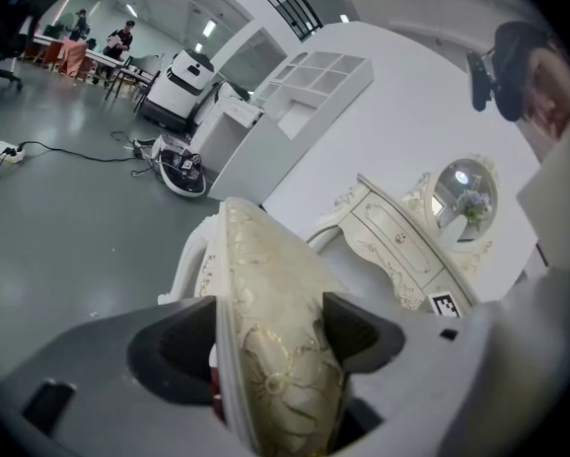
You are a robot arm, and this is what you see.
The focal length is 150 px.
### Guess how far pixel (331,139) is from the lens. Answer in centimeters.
~117.0 centimeters.

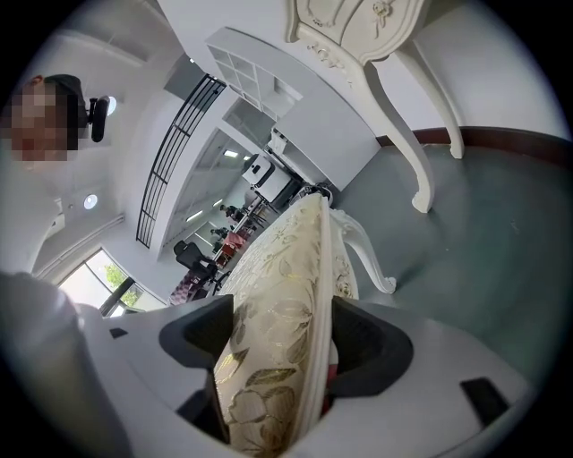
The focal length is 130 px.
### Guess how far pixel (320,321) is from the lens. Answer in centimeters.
~7.5 centimeters.

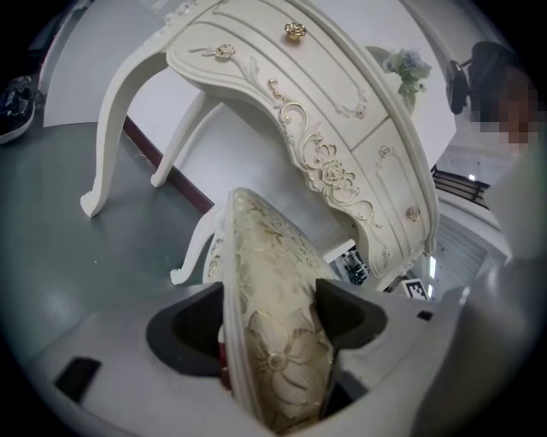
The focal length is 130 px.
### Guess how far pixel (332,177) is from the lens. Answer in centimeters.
~19.0 centimeters.

